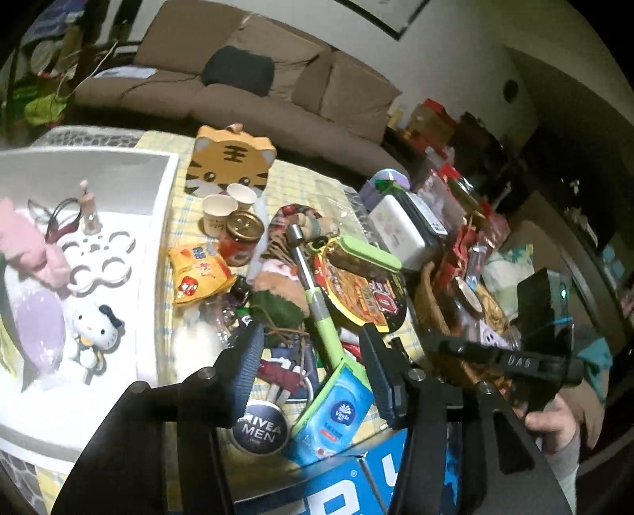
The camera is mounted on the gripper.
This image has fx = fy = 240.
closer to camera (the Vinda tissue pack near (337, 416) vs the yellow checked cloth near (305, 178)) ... The Vinda tissue pack
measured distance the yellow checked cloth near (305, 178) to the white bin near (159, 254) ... 47.8cm
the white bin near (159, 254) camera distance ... 15.4cm
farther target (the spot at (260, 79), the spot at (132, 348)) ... The spot at (260, 79)
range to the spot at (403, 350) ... 34.3cm
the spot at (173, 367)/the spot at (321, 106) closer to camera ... The spot at (173, 367)
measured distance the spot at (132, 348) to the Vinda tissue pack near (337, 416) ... 22.2cm
